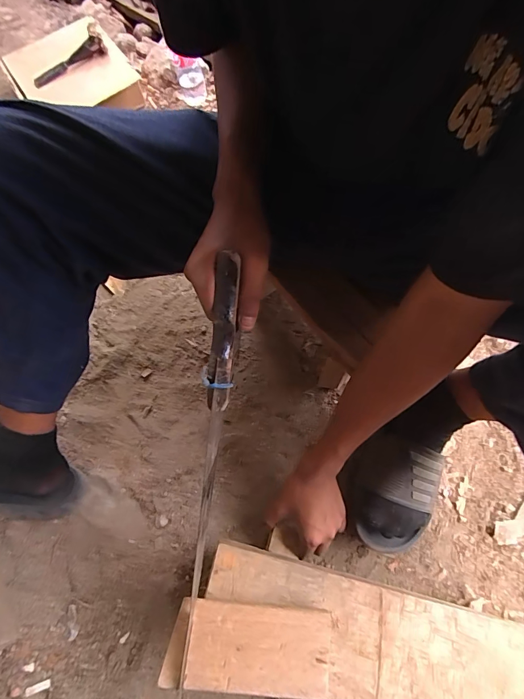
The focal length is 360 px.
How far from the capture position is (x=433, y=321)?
29.0 cm

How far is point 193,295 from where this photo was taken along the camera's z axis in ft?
2.25

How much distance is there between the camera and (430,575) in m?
0.48

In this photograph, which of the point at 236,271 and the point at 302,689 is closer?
the point at 236,271

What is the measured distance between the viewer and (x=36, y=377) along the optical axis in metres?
0.44

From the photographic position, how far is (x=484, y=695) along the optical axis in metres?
0.38

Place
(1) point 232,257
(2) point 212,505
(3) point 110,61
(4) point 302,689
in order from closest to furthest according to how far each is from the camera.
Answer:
1. (1) point 232,257
2. (4) point 302,689
3. (2) point 212,505
4. (3) point 110,61

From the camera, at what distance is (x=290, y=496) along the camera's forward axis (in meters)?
0.45

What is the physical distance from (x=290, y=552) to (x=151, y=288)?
1.713ft

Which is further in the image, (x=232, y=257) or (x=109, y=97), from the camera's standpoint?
(x=109, y=97)

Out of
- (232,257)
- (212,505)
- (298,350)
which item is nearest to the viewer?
(232,257)

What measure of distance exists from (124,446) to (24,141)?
0.46 metres

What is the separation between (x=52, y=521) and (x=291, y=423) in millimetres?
399

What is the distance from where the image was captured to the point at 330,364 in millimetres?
513

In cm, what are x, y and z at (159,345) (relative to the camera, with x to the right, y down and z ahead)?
(-18.8, -0.8, 66.4)

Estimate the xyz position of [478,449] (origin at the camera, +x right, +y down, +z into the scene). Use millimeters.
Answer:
(342, 159, 574)

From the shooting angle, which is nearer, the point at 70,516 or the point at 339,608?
the point at 339,608

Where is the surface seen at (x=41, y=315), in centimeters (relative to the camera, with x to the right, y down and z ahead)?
(-24.6, -3.8, 40.5)

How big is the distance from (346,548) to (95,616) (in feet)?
1.19

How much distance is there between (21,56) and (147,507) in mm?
1112

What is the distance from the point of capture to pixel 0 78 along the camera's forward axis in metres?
1.11

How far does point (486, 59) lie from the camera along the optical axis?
17.5 centimetres

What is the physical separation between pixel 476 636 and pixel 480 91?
0.51 metres
